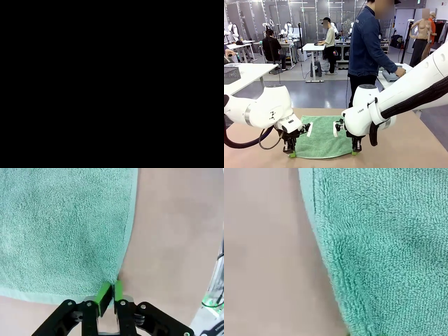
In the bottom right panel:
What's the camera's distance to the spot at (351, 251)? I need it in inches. The camera is 5.2 in from the spot at (351, 251).
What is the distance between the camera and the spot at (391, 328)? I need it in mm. 136 mm.
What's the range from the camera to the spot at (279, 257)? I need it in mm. Its depth is about 146 mm.
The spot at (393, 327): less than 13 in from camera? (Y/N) Y
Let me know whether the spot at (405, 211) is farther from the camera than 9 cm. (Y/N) Y
